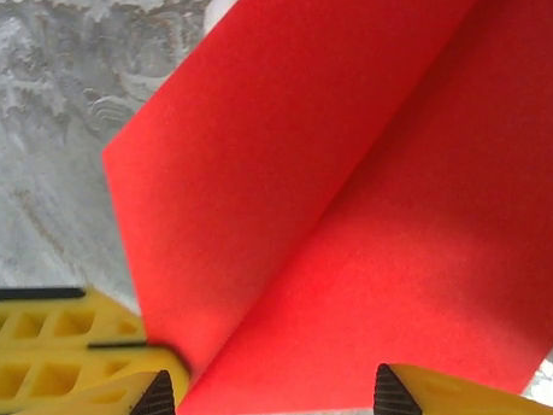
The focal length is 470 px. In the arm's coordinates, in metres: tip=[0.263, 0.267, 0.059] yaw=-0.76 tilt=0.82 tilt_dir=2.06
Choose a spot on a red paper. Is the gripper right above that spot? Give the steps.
Red paper: pixel (452, 259)
Spot straight below the gripper: (380, 327)
Gap right in the picture: about 0.016 m
Gap up in the picture: about 0.021 m
Picture right, in the arm's axes = (cos(yaw), sin(yaw)) = (cos(-0.76), sin(-0.76)) = (0.725, -0.689)
Picture up, in the arm's axes = (-sin(yaw), cos(yaw)) = (0.689, 0.725)
Move = gap right * picture right + gap up * picture up = 0.016 * (0.725, -0.689) + 0.021 * (0.689, 0.725) = (0.026, 0.004) m
Goal = tip + move = (0.263, 0.267) + (0.026, 0.004) = (0.289, 0.271) m
Length of the move = sqrt(0.026^2 + 0.004^2) = 0.026 m
Lined up (within 0.02 m)? 0.026 >= 0.02, so no
